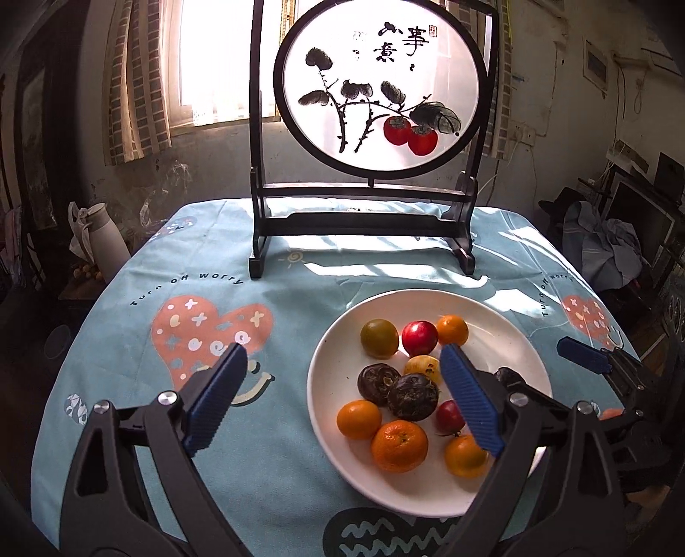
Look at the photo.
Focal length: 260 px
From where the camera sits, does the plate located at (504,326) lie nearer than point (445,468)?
no

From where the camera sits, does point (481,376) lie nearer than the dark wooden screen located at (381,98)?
yes

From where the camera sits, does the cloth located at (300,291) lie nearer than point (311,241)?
yes

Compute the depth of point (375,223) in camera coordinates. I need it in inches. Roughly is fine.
17 inches

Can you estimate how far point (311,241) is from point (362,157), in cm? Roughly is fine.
16 centimetres

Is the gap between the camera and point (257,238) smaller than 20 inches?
yes

